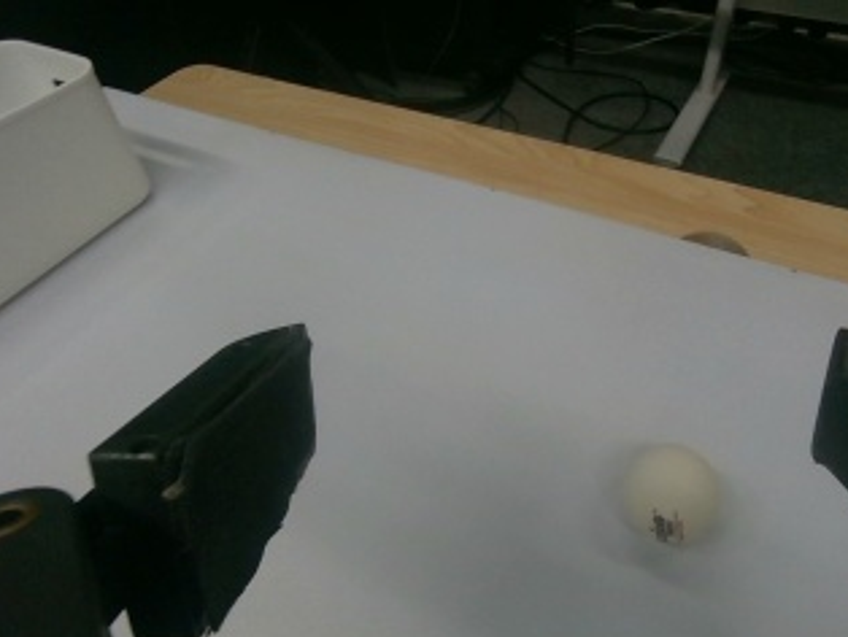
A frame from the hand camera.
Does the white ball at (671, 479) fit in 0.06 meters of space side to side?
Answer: Yes.
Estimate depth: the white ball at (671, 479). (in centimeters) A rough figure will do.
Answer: About 23 centimeters.
